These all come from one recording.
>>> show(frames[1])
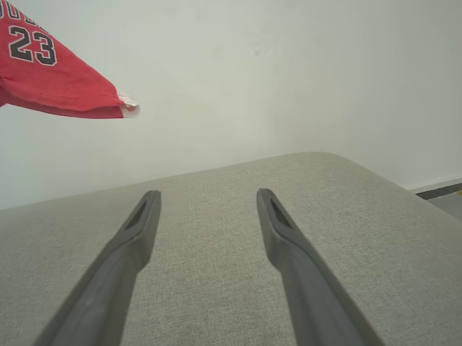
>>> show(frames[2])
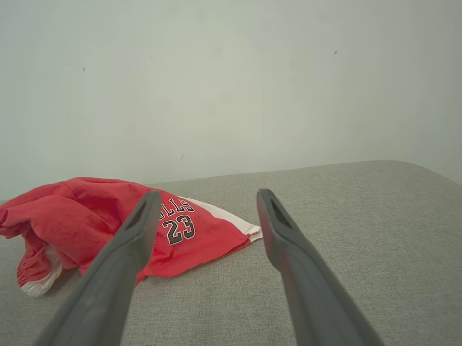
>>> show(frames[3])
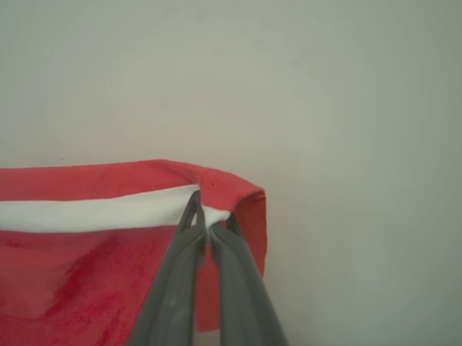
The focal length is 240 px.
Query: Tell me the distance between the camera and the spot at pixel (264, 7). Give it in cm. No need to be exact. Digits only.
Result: 18
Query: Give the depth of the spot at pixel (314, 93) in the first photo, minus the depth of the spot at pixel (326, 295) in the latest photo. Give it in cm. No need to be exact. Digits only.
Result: 38
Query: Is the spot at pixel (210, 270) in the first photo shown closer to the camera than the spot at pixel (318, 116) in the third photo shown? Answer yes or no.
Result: No
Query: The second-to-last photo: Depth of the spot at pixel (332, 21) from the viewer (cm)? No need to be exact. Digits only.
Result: 53
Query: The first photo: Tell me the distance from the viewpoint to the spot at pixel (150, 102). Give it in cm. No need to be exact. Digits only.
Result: 56
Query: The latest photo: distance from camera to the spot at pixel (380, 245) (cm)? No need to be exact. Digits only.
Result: 23
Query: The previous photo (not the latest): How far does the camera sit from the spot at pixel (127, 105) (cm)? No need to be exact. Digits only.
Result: 58
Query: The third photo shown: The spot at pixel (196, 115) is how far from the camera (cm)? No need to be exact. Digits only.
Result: 21
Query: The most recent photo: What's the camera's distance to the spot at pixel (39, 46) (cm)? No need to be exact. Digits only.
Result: 21
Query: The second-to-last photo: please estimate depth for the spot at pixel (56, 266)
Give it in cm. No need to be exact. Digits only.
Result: 24
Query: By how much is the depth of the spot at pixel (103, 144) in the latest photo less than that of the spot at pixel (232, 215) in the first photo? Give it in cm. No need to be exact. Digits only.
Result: 9
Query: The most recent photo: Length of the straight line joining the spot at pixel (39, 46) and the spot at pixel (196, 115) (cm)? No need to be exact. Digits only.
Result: 15
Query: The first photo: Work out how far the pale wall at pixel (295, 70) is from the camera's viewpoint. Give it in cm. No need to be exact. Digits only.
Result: 60
